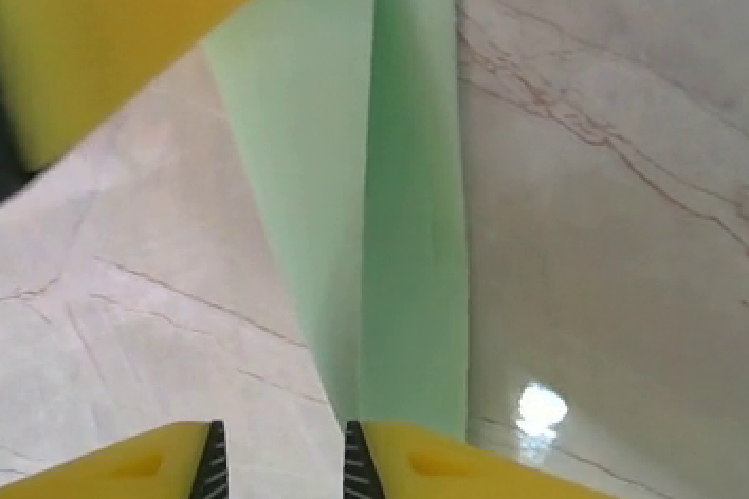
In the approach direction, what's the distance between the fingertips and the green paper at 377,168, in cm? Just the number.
3.0
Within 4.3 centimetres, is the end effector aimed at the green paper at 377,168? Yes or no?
yes
